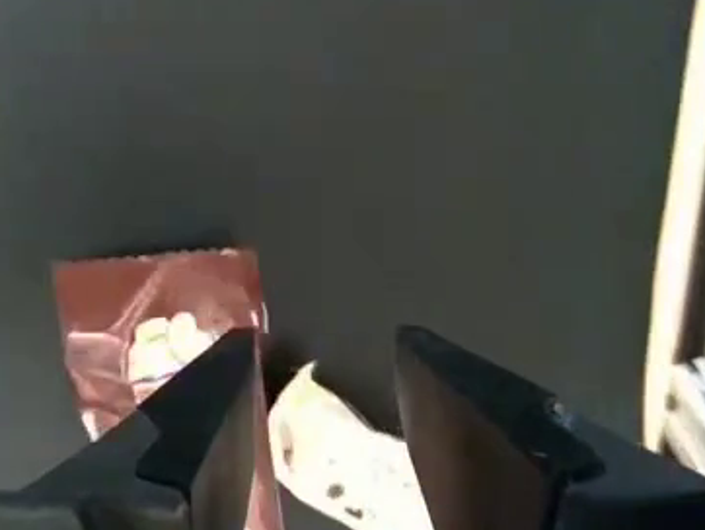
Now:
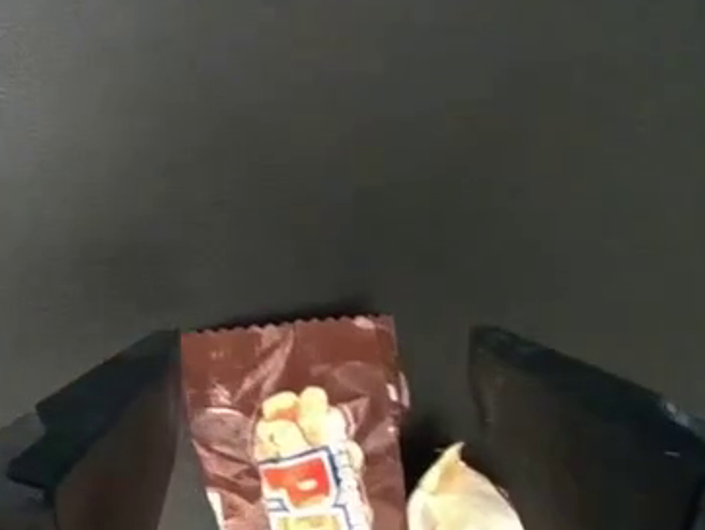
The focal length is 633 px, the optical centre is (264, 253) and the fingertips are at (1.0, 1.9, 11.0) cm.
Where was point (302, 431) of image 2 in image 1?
[173, 353]
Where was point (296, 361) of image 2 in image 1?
[167, 290]
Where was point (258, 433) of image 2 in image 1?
[131, 356]
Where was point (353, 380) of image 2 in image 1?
[219, 308]
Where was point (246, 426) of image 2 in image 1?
[121, 350]
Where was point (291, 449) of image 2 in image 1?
[162, 369]
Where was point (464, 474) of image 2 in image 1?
[314, 390]
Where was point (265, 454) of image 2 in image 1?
[139, 375]
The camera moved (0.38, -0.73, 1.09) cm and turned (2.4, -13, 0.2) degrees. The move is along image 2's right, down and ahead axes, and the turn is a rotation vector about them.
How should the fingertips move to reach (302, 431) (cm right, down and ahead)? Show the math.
In image 1: (173, 353)
Lens distortion: small
Corrected for the turn = (173, 353) rotated by (-2.4, 13, -0.2) degrees = (318, 380)
Shift in y = 380 - 431 = -51 px
Pixels from centre = 380 - 253 = 127 px
Depth = (focal length * move down - pixels from centre * move ahead) / shift = (633 * (-0.73) - 127 * 1.09) / (-51) = (-462.09 - 138.43) / (-51) = -600.52 / (-51) = 11.8 cm
Right of the camera = (x - centre x) * depth / focal length = (302 - 264) * 11.8 / 633 = 0.7 cm
Down from the camera = (y - centre y) * depth / focal length = (431 - 253) * 11.8 / 633 = 3.3 cm
From the fingertips = (right, down, depth) - fingertips = (0.7, 3.3, 11.8) - (1.0, 1.9, 11.0) = (-0.3, 1.4, 0.8) cm
Would closing now pinch that exact spot? maybe
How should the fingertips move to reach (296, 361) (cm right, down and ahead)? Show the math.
In image 1: (167, 290)
Lens distortion: small
Corrected for the turn = (167, 290) rotated by (-2.4, 13, -0.2) degrees = (312, 316)
Shift in y = 316 - 361 = -45 px
Pixels from centre = 316 - 253 = 63 px
Depth = (focal length * move down - pixels from centre * move ahead) / shift = (633 * (-0.73) - 63 * 1.09) / (-45) = (-462.09 - 68.67) / (-45) = -530.76 / (-45) = 11.8 cm
Right of the camera = (x - centre x) * depth / focal length = (296 - 264) * 11.8 / 633 = 0.6 cm
Down from the camera = (y - centre y) * depth / focal length = (361 - 253) * 11.8 / 633 = 2.0 cm
From the fingertips = (right, down, depth) - fingertips = (0.6, 2.0, 11.8) - (1.0, 1.9, 11.0) = (-0.4, 0.1, 0.8) cm
Would closing now pinch that exact spot? maybe
